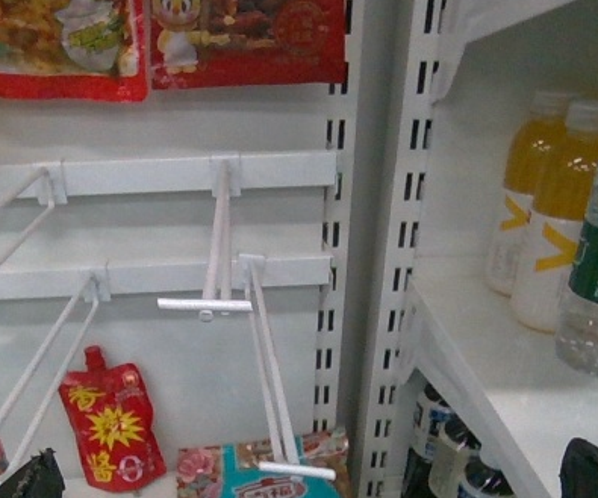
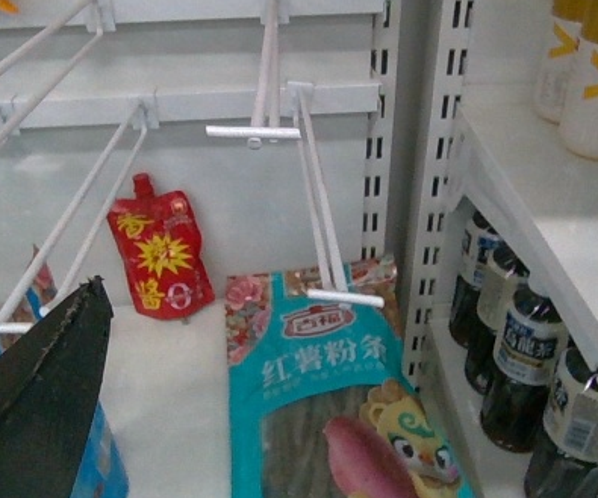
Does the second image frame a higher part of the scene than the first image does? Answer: No
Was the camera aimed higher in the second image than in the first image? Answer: No
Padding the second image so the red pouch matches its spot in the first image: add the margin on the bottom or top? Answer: Top
